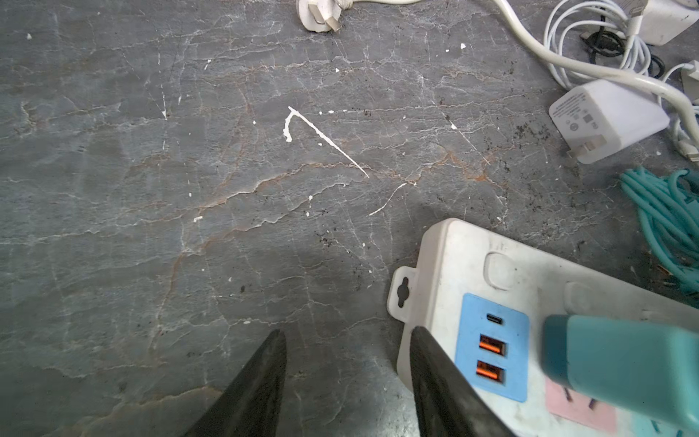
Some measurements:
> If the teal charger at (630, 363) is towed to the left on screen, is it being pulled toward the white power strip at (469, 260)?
yes
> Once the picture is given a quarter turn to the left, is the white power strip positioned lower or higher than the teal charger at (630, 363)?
lower
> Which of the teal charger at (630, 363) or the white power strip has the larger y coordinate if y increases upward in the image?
the white power strip
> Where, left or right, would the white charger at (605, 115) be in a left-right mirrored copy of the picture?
left
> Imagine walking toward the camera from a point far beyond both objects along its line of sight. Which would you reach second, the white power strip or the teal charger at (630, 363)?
the teal charger
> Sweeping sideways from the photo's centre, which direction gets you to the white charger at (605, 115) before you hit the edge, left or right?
right
